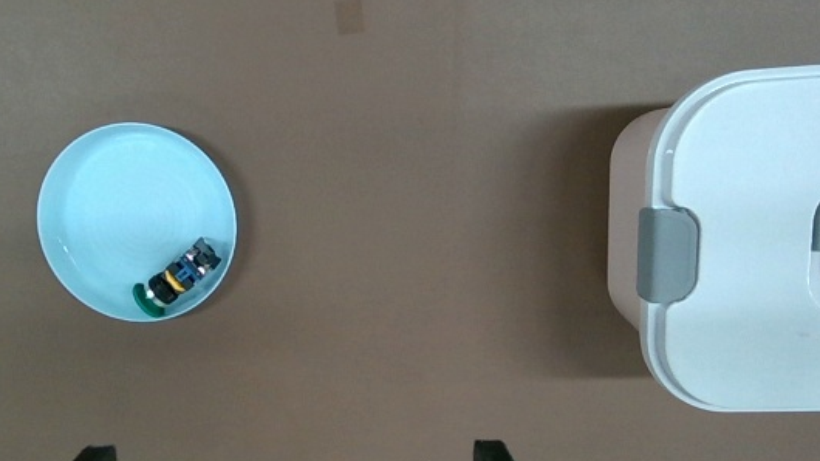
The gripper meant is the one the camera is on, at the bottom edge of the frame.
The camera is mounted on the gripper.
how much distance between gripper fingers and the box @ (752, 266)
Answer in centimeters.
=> 37.1
